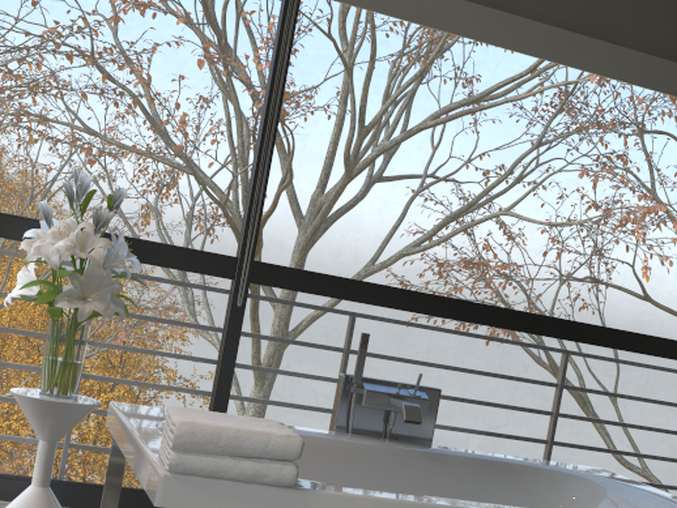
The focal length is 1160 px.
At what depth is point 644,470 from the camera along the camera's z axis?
19.8 meters

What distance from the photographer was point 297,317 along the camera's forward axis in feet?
20.9

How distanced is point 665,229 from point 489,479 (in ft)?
11.8

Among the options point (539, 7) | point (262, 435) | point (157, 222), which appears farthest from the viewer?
point (157, 222)

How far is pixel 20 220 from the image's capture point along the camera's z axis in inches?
178

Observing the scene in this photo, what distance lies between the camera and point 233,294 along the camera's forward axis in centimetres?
473

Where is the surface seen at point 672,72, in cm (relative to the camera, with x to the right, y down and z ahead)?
(153, -83, 525)

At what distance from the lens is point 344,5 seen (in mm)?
18750

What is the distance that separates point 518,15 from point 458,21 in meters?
0.29

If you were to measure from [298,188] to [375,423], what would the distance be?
2383mm

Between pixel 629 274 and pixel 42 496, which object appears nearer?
pixel 42 496

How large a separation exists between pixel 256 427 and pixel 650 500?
5.61 ft

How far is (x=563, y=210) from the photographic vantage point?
6.94m

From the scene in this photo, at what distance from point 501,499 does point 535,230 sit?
2.93 meters

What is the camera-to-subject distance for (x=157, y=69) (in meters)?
6.54

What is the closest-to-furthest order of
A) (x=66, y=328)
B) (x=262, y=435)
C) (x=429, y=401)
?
1. (x=262, y=435)
2. (x=66, y=328)
3. (x=429, y=401)

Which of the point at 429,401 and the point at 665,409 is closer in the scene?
the point at 429,401

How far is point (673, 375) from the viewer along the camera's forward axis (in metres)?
7.20

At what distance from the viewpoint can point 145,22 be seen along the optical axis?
659 centimetres

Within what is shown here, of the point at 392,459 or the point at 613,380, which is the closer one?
the point at 392,459

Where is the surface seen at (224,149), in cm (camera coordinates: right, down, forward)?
(-62, -57, 648)

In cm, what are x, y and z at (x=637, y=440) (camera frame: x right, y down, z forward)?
(187, 117, 706)

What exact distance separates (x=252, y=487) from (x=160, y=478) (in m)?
0.22
